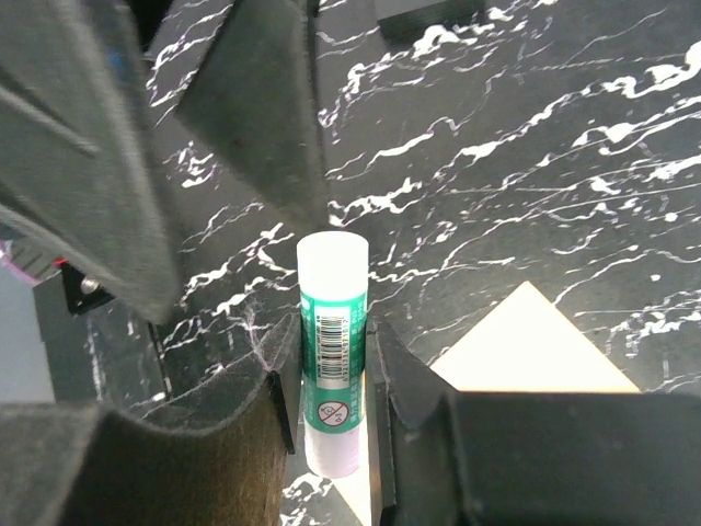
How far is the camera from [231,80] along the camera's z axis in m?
0.170

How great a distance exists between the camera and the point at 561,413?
0.107 feet

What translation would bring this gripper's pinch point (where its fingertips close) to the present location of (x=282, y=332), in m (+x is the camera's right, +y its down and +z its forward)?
(-0.013, -0.001, -0.026)

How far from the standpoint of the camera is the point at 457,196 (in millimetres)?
405

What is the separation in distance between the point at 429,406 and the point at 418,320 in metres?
0.317

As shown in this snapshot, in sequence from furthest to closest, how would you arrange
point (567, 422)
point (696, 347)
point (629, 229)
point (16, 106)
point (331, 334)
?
point (629, 229) > point (696, 347) > point (331, 334) > point (16, 106) > point (567, 422)

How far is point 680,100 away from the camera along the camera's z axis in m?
0.372

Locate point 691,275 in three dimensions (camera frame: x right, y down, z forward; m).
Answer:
(0.250, 0.009, 0.340)

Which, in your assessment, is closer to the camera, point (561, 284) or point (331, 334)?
point (331, 334)

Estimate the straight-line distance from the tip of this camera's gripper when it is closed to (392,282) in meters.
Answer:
0.257

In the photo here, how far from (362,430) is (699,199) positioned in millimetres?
344

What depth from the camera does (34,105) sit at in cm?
9.1

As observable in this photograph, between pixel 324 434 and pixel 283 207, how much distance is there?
0.270 feet

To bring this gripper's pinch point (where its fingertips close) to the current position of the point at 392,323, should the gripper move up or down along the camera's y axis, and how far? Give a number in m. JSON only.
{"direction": "down", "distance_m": 0.031}

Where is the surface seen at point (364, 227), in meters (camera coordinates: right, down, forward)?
(0.012, -0.031, 0.422)

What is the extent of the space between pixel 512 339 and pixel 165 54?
48.1 centimetres

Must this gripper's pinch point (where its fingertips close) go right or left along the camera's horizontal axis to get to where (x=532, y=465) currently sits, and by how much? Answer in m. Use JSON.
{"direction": "right", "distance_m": 0.017}

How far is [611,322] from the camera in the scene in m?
0.348

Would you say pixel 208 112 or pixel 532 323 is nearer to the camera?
pixel 208 112

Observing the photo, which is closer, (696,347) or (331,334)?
(331,334)

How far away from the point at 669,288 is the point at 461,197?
6.70 inches

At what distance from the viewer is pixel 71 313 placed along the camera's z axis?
49.1 cm

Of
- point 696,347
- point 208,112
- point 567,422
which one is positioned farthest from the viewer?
point 696,347

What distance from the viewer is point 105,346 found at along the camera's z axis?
0.470m

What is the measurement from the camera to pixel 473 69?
42.9 cm

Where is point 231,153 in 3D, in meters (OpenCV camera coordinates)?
(-0.044, -0.041, 0.179)

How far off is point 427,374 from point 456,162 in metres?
0.345
